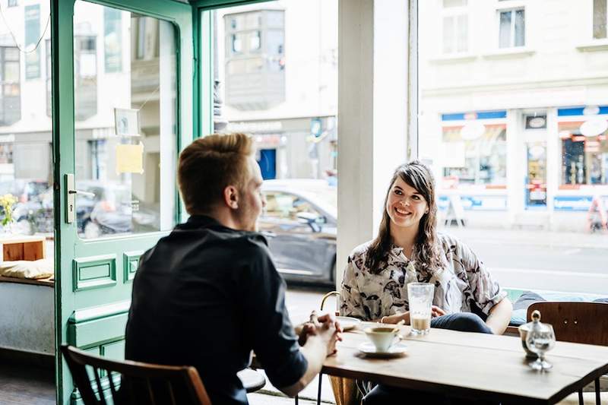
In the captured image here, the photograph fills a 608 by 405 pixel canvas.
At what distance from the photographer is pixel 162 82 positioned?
417 centimetres

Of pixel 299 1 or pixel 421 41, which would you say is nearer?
pixel 421 41

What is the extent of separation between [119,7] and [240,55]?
7428 millimetres

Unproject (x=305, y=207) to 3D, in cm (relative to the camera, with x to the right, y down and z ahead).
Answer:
(1, 6, 769)

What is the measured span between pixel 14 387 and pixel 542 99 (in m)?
3.39

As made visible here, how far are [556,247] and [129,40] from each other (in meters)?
2.66

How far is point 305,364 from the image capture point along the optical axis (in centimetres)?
163

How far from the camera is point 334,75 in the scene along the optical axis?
940 centimetres

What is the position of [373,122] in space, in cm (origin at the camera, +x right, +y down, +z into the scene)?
(35, -41, 369)

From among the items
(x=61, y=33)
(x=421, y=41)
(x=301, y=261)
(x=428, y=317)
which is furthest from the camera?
(x=301, y=261)

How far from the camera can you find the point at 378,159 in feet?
12.3

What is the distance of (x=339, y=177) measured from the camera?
12.5 ft

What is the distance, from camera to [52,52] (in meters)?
3.38

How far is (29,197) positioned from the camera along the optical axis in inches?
252

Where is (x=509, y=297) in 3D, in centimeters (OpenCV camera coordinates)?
(109, 50, 383)

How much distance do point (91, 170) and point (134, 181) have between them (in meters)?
0.31

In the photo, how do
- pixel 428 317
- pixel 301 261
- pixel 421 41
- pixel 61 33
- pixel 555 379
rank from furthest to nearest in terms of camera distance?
1. pixel 301 261
2. pixel 421 41
3. pixel 61 33
4. pixel 428 317
5. pixel 555 379

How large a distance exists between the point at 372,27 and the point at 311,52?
6.17 meters

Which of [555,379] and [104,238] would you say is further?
[104,238]

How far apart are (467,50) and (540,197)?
36.4 inches

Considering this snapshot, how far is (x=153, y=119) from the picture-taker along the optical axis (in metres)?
4.12

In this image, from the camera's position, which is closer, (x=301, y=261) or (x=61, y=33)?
(x=61, y=33)

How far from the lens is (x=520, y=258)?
4.17 m
